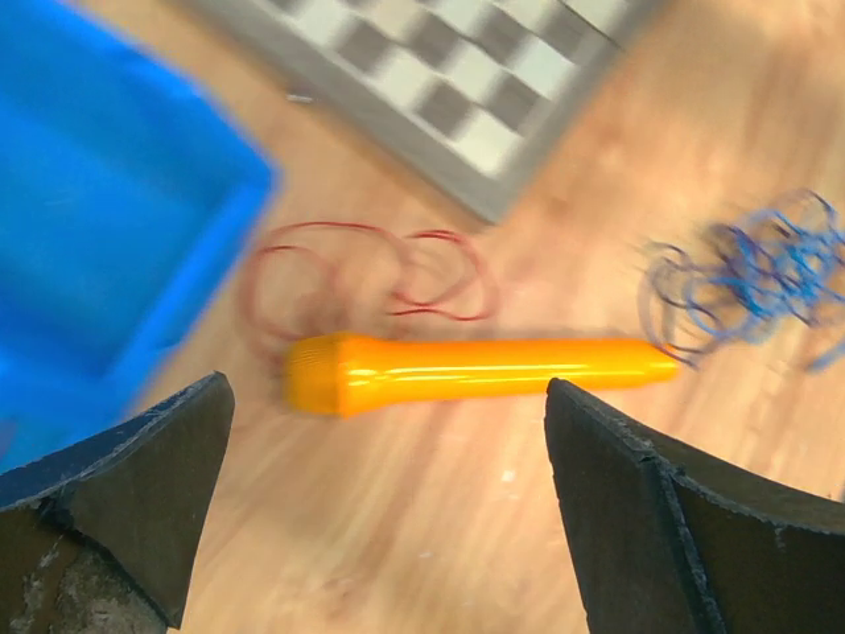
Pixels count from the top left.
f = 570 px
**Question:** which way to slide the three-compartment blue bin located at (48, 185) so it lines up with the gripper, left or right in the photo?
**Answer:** right

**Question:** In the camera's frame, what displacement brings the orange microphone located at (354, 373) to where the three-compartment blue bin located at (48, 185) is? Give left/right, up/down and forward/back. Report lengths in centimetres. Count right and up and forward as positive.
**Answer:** [-19, +11, +4]

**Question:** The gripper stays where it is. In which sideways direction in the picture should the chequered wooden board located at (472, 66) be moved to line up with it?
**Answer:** left

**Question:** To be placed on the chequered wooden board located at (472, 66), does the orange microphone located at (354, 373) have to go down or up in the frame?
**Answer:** up

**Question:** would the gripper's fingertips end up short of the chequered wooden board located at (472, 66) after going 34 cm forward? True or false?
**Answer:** False.

